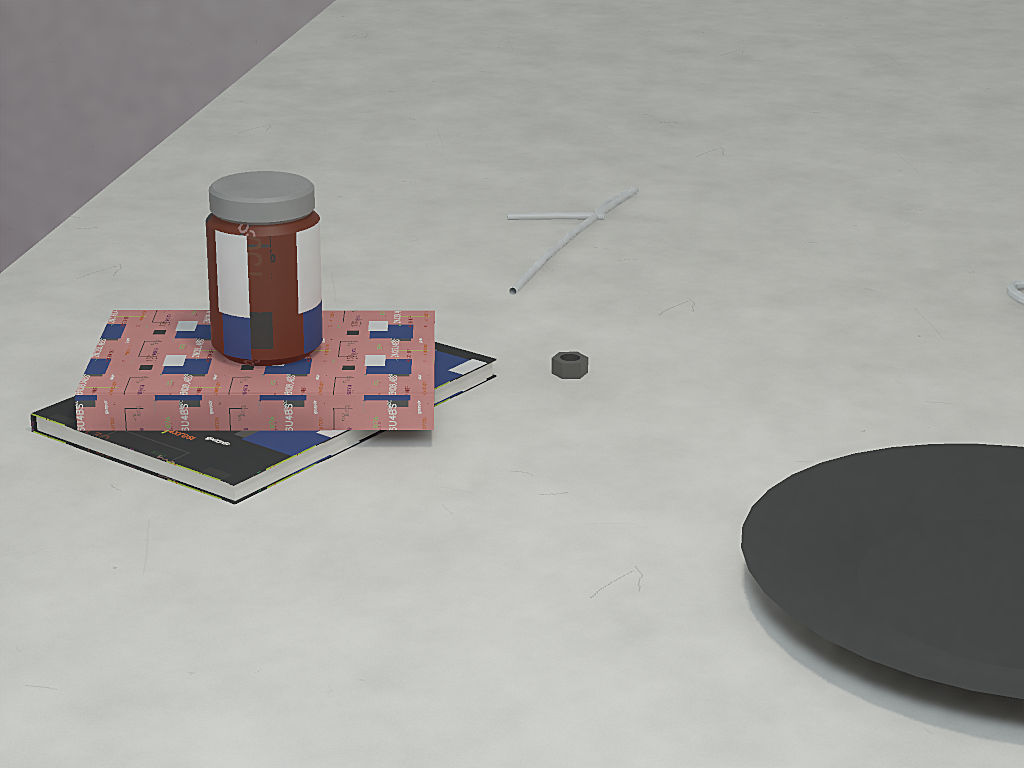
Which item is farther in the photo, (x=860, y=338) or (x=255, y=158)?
(x=255, y=158)

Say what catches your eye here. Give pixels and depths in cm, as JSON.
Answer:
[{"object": "book", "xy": [224, 393], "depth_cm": 106.1}, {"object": "nut", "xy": [569, 365], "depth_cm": 117.2}]

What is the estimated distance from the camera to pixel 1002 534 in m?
0.98

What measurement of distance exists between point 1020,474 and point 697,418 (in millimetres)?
190

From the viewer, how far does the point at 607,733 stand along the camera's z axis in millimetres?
811

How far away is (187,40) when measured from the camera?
350.9cm

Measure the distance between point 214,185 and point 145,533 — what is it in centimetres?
21.2

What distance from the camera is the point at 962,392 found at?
116.4cm

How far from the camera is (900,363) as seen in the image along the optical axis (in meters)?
1.21

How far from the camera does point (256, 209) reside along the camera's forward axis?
1060 millimetres

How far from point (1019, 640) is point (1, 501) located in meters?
0.51

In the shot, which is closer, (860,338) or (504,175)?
(860,338)

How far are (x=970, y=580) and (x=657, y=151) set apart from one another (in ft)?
2.58

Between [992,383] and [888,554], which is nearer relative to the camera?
[888,554]

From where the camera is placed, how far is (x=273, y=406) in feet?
3.49

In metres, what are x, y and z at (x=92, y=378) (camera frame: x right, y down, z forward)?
(-0.230, -0.003, 1.077)

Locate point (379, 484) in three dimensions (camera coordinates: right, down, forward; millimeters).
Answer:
(-70, 53, 1034)

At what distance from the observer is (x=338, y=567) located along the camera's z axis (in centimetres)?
94.5
